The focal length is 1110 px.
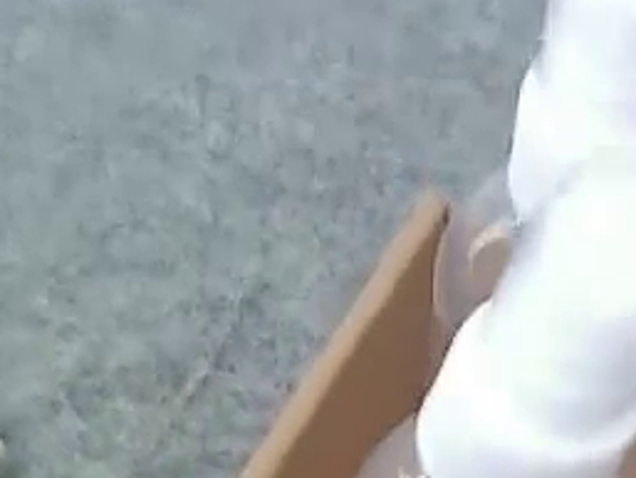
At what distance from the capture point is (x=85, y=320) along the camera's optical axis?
0.288 m

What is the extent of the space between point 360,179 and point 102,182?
0.071 meters

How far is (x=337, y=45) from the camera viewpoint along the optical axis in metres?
0.351

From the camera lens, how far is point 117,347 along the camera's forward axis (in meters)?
0.283

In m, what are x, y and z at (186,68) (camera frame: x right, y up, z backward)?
(-0.039, 0.050, -0.346)

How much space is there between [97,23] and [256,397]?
146 mm

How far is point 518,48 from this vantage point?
0.348 metres

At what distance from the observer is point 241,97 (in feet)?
1.108

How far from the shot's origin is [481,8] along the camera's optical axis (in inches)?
14.11

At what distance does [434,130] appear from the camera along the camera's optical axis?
1.068 ft

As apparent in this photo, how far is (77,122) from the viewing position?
1.088ft

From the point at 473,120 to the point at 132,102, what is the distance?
99 millimetres

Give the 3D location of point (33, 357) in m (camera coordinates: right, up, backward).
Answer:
(-0.070, -0.030, -0.281)

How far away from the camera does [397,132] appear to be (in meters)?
0.325

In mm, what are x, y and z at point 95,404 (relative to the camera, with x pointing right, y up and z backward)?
(-53, -40, -272)
